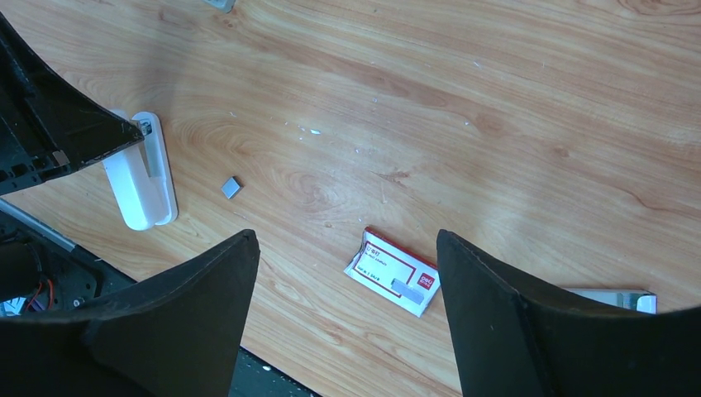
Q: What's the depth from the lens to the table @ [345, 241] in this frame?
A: 287 mm.
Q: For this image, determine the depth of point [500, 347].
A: 84 mm.
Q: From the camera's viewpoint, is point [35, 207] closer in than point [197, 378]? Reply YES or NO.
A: NO.
